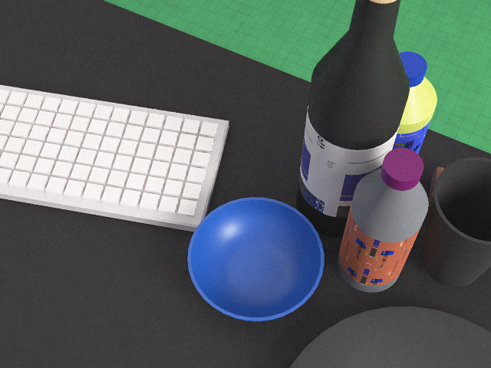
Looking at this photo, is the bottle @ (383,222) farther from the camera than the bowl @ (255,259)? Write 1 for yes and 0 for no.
0
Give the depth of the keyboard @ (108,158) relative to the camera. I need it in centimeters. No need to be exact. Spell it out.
seventy-two centimetres
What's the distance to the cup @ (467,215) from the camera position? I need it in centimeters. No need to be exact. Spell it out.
sixty-six centimetres
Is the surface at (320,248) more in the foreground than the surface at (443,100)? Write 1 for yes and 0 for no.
1
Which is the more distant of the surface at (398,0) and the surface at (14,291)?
the surface at (14,291)
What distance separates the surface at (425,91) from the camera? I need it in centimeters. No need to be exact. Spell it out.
sixty-four centimetres
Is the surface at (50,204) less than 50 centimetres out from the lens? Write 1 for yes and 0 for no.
0
